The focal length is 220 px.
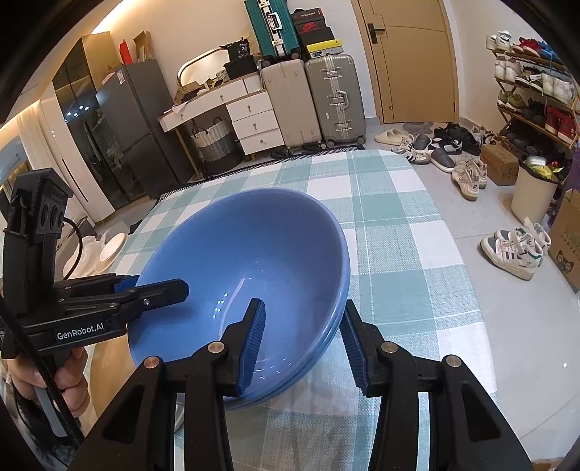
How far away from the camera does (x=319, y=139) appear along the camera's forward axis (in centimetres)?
173.9

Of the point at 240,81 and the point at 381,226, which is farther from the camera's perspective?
the point at 240,81

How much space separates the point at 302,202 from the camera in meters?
0.17

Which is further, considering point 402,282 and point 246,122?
point 246,122

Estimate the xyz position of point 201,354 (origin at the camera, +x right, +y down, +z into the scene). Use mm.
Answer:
(-37, 39, 72)

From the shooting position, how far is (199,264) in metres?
0.20

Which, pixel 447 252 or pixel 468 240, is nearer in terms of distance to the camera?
pixel 447 252

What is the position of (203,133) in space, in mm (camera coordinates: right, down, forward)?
(-897, -1085, 1704)

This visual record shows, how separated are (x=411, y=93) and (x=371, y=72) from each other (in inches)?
19.75

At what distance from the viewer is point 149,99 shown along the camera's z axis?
4.736ft

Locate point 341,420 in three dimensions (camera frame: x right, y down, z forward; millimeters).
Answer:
(37, 154, 157)

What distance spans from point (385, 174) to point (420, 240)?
19.2 cm

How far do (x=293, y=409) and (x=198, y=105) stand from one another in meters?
2.15

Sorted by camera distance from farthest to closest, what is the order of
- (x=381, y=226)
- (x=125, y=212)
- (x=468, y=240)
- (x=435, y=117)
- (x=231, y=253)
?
(x=125, y=212) > (x=435, y=117) > (x=468, y=240) > (x=381, y=226) > (x=231, y=253)

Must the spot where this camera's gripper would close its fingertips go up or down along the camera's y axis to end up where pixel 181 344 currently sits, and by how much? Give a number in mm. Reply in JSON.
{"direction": "down", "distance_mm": 41}

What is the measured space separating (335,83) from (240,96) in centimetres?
77.9

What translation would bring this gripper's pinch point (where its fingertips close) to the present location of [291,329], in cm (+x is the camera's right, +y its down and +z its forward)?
(-0.8, 2.2, 3.0)

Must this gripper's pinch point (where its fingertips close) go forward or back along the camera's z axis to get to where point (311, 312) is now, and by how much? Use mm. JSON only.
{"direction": "forward", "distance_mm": 26}

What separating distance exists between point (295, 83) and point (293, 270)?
5.831ft

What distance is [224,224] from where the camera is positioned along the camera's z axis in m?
0.21

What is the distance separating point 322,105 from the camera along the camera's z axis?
4.925ft

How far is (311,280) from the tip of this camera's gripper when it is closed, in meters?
0.04

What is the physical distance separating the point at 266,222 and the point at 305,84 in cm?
173.3

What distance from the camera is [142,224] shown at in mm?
546

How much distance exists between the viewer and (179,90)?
4.689 feet

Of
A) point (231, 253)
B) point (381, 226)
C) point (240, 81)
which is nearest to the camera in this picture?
point (231, 253)

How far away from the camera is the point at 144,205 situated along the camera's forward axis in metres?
2.17
